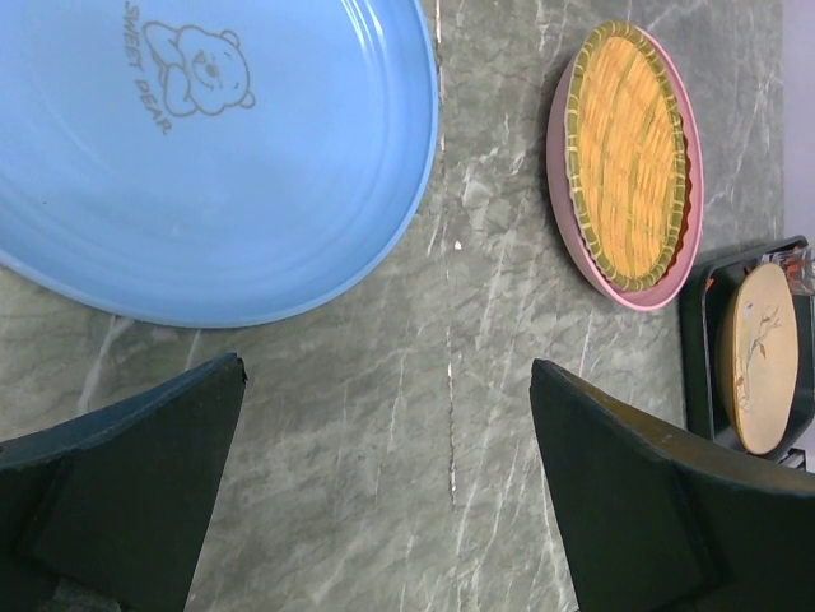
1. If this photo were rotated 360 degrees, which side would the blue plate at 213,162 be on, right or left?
Left.
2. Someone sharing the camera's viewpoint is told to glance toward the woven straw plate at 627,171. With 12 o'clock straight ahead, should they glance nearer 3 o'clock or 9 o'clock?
3 o'clock.
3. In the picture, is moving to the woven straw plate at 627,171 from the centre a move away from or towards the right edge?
Towards.
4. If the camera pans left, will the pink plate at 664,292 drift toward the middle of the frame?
No.
